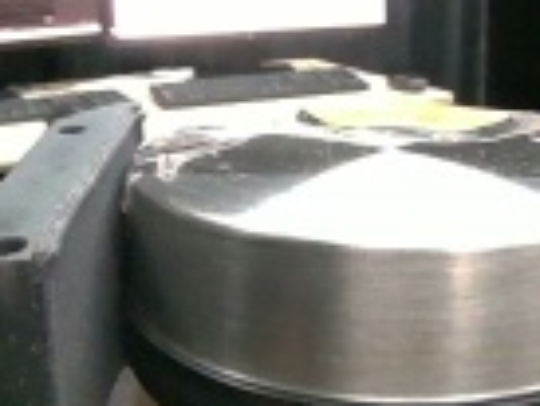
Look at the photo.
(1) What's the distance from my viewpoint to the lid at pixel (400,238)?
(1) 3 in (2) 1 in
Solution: (1) 3 in
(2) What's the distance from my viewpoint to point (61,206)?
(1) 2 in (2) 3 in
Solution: (2) 3 in
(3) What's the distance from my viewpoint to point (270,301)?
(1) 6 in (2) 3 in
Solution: (2) 3 in
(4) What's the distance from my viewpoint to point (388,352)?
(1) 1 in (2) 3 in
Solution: (2) 3 in
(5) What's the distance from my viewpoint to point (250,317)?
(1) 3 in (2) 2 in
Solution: (1) 3 in
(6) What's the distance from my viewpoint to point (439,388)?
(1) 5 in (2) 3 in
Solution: (2) 3 in
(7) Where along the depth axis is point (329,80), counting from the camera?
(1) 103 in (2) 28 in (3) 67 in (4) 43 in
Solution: (3) 67 in
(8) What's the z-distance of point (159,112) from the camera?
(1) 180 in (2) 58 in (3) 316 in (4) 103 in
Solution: (2) 58 in
